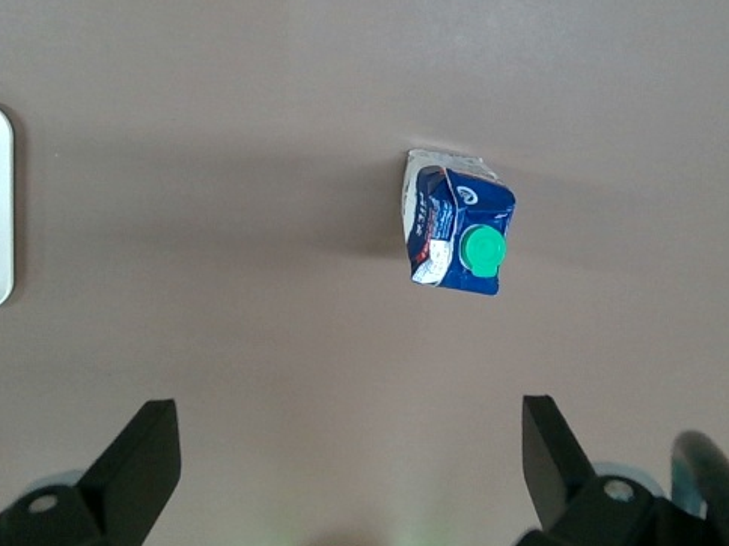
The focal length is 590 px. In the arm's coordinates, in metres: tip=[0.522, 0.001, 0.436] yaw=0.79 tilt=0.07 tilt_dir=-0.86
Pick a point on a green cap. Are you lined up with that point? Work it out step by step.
Green cap: pixel (484, 244)
Spot straight below the gripper: (376, 172)
Gap right in the picture ≈ 0.078 m
Gap up in the picture ≈ -0.024 m
Picture right, in the arm's axes = (cos(yaw), sin(yaw)) = (cos(0.79), sin(0.79)) = (0.704, 0.710)
Picture up, in the arm's axes = (-sin(yaw), cos(yaw)) = (-0.710, 0.704)
Move = gap right · picture right + gap up · picture up = 0.078 · (0.704, 0.710) + (-0.024) · (-0.710, 0.704) = (0.072, 0.038) m
Target = tip + move = (0.522, 0.001) + (0.072, 0.038) = (0.594, 0.039) m
Distance to move = √(0.072² + 0.038²) = 0.081 m
Lined up (within 0.02 m)? 0.081 ≥ 0.02, so no
